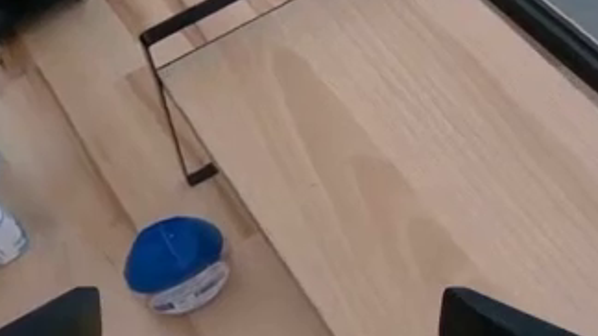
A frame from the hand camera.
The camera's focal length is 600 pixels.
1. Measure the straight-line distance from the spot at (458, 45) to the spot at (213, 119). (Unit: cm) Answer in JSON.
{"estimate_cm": 15.5}
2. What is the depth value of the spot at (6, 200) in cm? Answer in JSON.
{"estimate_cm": 49.3}
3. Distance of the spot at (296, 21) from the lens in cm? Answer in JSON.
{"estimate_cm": 39.2}
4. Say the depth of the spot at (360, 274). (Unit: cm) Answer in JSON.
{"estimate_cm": 30.9}
